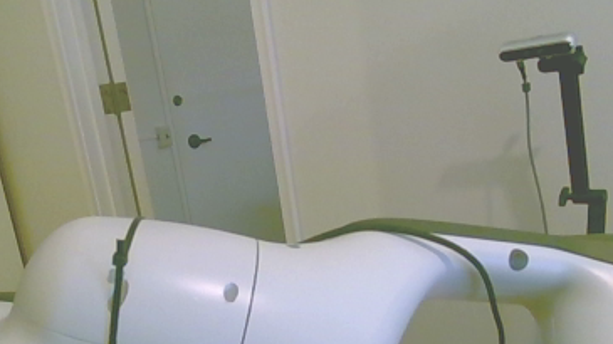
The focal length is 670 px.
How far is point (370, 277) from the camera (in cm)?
36.1
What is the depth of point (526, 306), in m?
0.474
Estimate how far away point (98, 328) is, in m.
0.305
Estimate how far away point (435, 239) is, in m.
0.406
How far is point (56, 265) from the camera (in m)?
0.310
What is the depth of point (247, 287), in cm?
32.5
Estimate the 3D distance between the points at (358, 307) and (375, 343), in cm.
2.0
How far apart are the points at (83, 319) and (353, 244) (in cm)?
15.0
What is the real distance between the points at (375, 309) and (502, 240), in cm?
12.1
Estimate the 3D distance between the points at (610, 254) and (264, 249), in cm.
23.7
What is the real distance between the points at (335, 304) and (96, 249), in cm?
11.9
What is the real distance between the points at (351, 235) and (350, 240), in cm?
0.8
